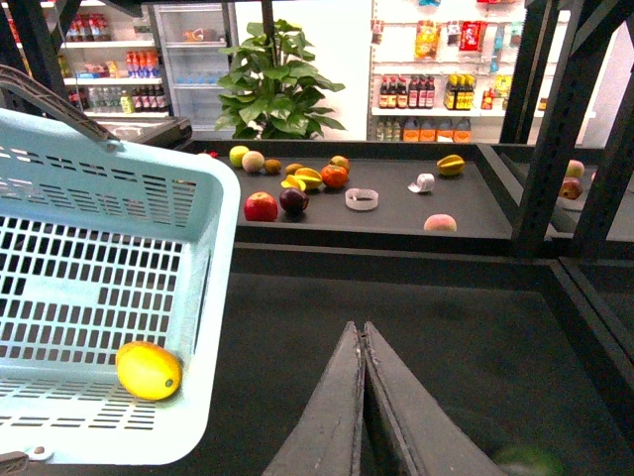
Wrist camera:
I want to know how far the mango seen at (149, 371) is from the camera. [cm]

Approx. 43.1 cm.

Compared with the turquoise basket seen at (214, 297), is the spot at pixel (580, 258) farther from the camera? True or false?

True.

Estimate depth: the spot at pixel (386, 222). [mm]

Approx. 1065 mm.

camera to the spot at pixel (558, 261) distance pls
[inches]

Approx. 31.8 in.

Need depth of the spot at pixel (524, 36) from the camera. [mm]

Approx. 1563 mm.

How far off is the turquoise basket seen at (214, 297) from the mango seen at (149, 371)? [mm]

Approx. 137 mm.

